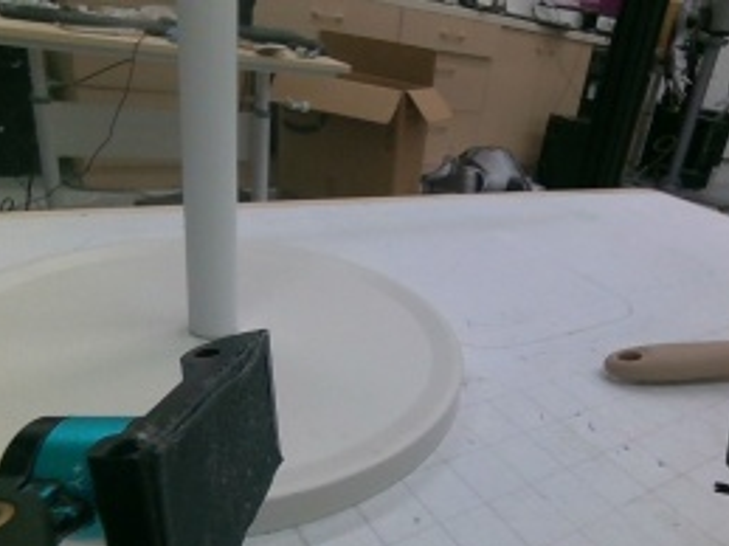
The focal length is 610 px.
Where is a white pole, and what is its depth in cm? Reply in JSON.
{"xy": [218, 136], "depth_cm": 21.5}
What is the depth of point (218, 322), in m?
0.246
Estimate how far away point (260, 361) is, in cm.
9.6
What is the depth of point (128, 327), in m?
0.245
